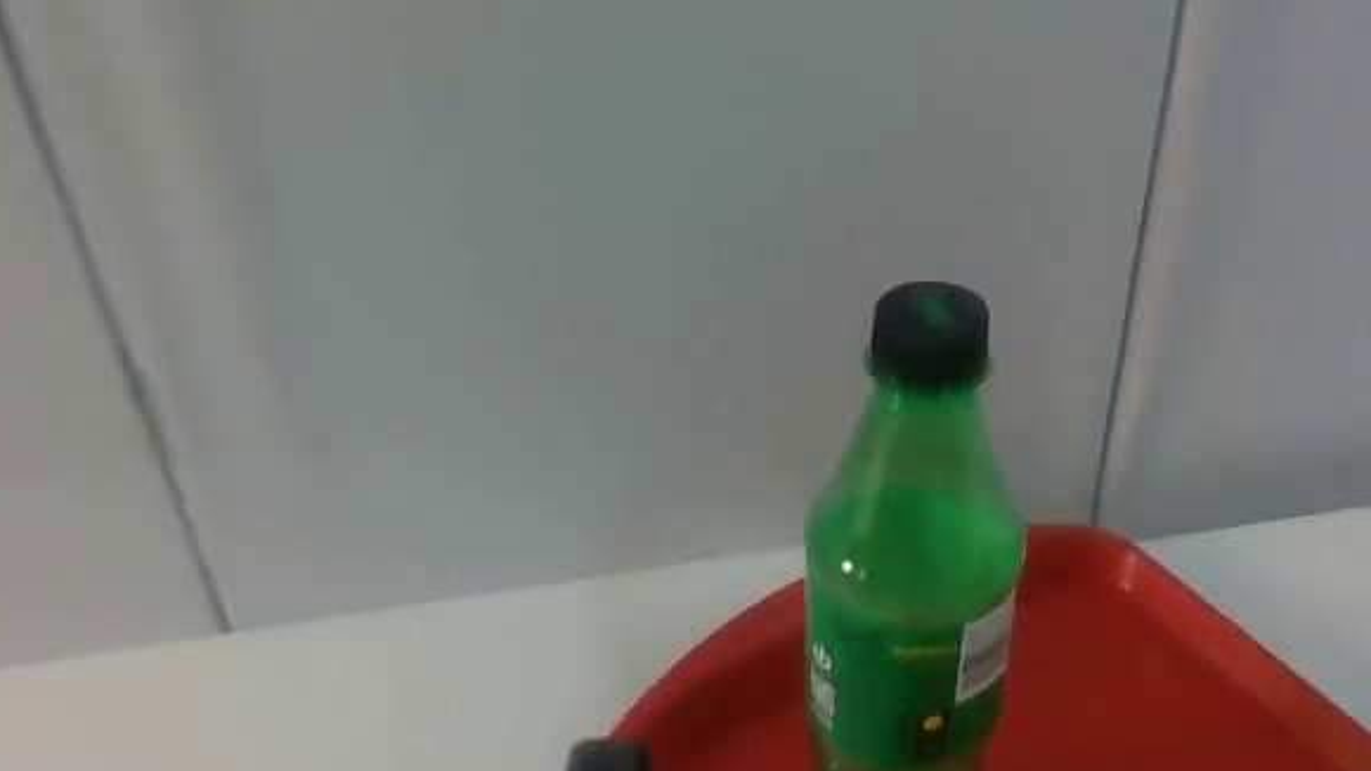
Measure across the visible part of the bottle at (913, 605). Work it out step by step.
Actual span ≈ 5.6 cm
Edges: (809, 605), (1012, 605)
Span in the image = 1012 − 809 = 203 px
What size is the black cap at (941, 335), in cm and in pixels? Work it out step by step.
Actual span ≈ 2.8 cm
Edges: (873, 335), (986, 335)
Span in the image = 986 − 873 = 113 px
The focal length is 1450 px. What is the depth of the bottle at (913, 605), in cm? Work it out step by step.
Distance = focal length × actual span ÷ span in the image = 1450 × 5.6 ÷ 203 = 40.0 cm
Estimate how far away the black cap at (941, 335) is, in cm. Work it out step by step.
Distance = focal length × actual span ÷ span in the image = 1450 × 2.8 ÷ 113 = 35.9 cm
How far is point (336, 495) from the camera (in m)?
0.579
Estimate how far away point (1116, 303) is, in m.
0.579
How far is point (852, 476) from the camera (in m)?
0.398
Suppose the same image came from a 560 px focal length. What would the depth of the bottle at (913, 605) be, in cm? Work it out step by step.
Distance = focal length × actual span ÷ span in the image = 560 × 5.6 ÷ 203 = 15.4 cm
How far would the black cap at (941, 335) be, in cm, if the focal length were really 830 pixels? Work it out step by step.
Distance = focal length × actual span ÷ span in the image = 830 × 2.8 ÷ 113 = 20.6 cm
